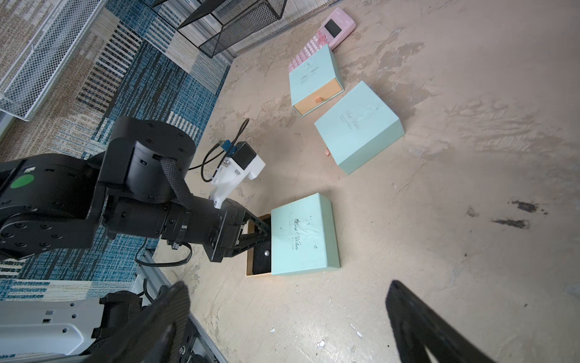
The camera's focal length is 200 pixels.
1. Tool tip moves 40 cm along its heading. Still short of the mint-green jewelry box near (x=303, y=235) afterwards? True or false?
False
2. Tool tip moves 30 cm along its heading. Still short of the pulled-out tan drawer near (x=247, y=260) afterwards? True or false?
False
3. Which way, and how far, should the hand shift sideways to be centered on the mint-green jewelry box near (x=303, y=235)? No need to be exact.
2 cm right
